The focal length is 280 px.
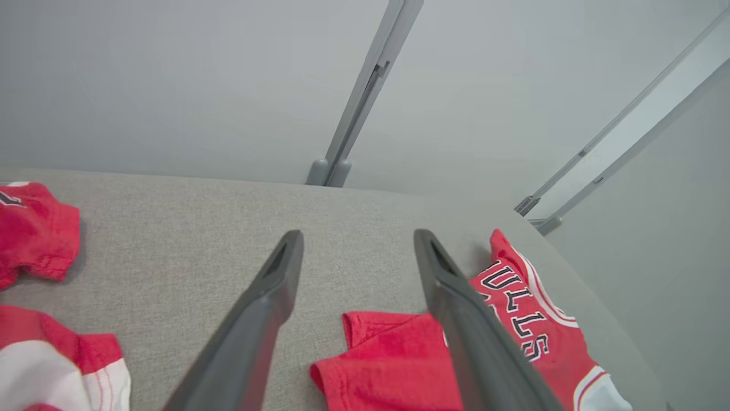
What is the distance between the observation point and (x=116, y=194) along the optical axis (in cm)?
27.2

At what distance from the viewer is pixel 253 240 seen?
295mm

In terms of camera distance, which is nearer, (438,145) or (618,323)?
(618,323)

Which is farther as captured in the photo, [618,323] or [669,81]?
[669,81]

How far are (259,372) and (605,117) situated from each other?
4.355 ft

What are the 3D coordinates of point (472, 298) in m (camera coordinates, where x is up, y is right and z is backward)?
(-0.021, 0.028, -0.073)

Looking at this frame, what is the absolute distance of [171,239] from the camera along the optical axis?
0.847ft

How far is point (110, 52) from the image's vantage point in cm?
39.3

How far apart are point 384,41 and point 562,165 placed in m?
0.968

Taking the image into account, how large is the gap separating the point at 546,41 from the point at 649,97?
0.631m

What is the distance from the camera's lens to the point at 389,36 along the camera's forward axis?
0.540 metres

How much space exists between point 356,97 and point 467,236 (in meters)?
0.375

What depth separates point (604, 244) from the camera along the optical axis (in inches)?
39.81

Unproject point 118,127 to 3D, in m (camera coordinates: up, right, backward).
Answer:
(0.158, -0.431, -0.472)

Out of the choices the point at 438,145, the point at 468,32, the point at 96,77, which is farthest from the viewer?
the point at 438,145

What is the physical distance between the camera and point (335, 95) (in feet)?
1.920

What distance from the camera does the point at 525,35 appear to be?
2.081ft

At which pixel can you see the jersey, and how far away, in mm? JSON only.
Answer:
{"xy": [513, 319], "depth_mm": 312}
